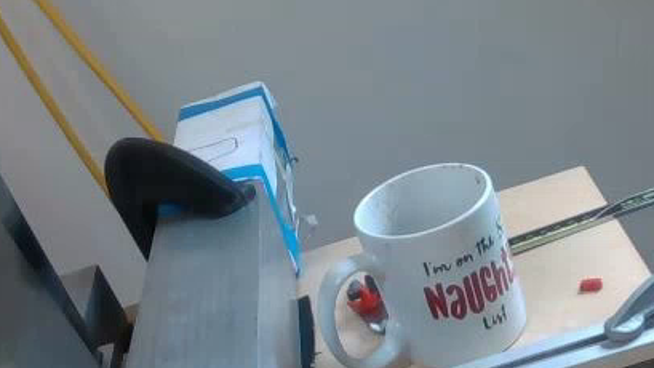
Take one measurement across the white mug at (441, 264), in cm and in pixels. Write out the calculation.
Actual size ~ 11.2 cm
Endpoints: (318, 299), (508, 246)
Apparent size = sqrt((508 - 318)**2 + (299 - 246)**2) = 197 px
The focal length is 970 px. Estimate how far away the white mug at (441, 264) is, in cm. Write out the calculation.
Distance = focal length * actual size / apparent size = 970 * 11.2 / 197 = 55.1 cm
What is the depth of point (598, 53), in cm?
123.7
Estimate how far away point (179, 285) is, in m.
0.587
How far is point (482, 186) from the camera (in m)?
0.557
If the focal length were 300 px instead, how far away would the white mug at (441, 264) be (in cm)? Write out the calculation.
Distance = focal length * actual size / apparent size = 300 * 11.2 / 197 = 17.1 cm
